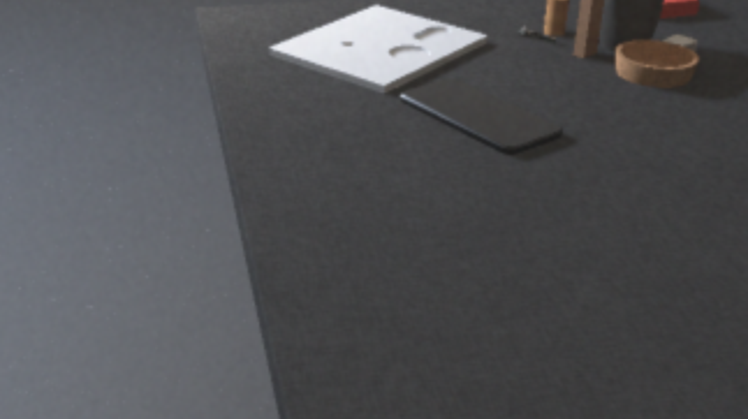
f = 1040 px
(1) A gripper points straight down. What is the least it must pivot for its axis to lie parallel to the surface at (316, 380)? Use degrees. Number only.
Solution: 90
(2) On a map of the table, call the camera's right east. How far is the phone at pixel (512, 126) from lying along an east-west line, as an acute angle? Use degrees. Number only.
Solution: 51
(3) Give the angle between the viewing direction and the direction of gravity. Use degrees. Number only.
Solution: 60
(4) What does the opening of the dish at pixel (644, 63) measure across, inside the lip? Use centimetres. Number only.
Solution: 7
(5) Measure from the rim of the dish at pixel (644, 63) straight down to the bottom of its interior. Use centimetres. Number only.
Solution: 2
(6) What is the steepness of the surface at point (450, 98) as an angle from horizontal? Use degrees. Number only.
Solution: 0
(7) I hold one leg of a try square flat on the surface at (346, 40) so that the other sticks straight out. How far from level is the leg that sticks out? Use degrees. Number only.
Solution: 90
